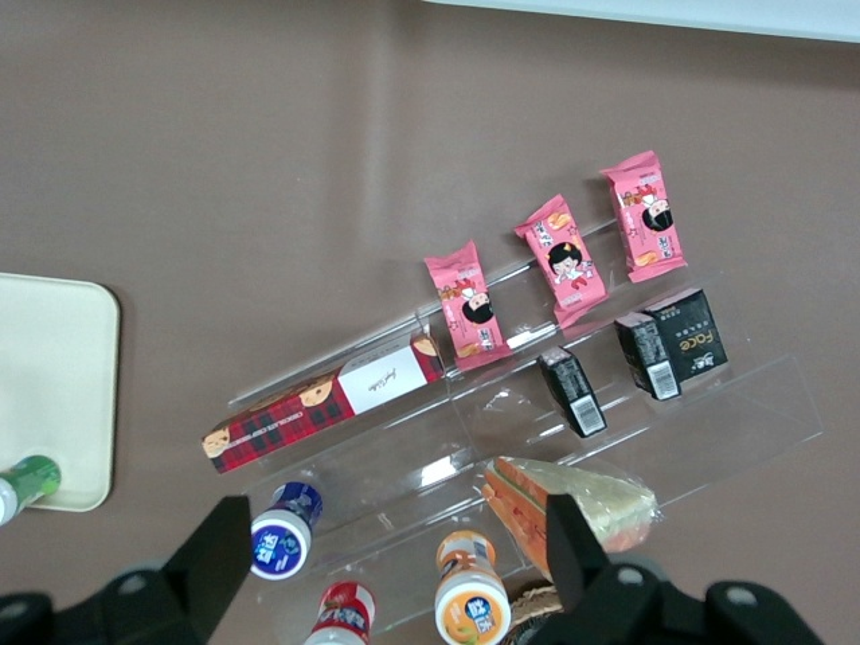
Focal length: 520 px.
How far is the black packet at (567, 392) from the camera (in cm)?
45.2
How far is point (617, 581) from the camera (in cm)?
9.5
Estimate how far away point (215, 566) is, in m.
0.12
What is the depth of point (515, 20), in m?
0.56
